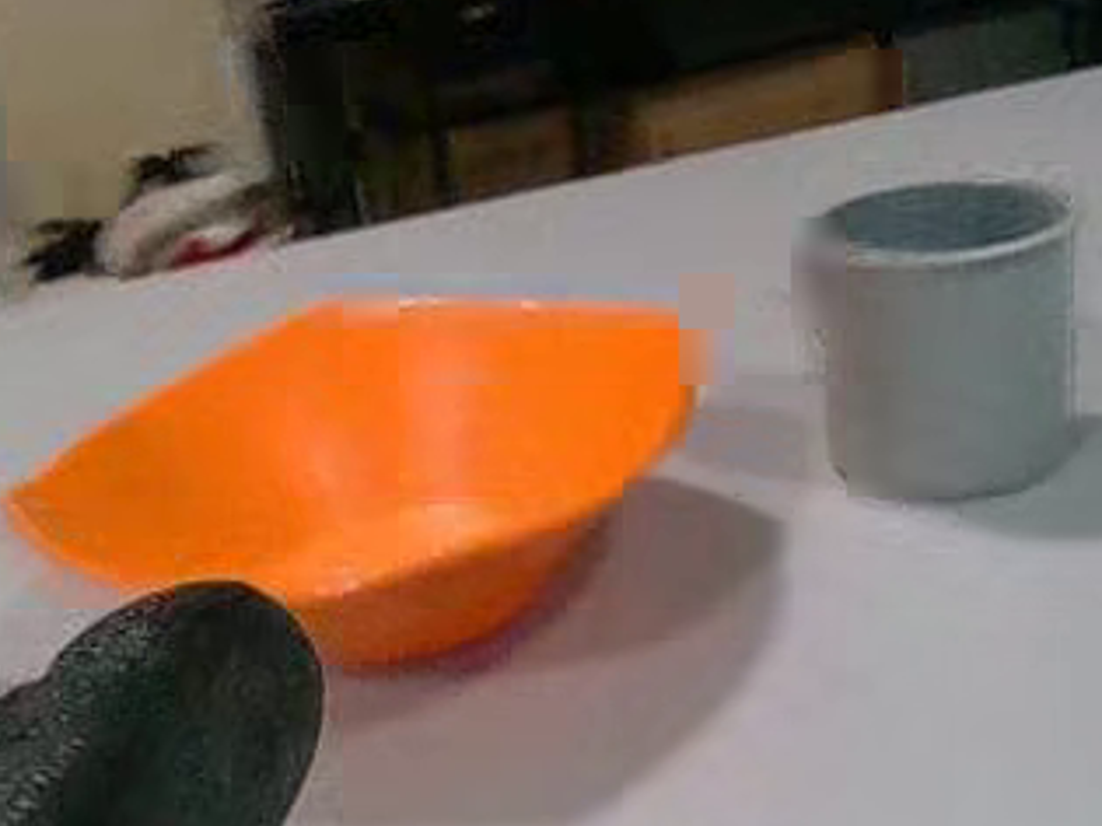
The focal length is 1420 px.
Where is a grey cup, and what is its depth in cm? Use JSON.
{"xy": [942, 323], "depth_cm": 39.9}
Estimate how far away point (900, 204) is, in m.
0.452
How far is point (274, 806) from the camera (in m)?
0.093
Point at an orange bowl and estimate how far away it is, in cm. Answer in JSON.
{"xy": [362, 449], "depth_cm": 46.3}
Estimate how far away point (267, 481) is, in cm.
44.9
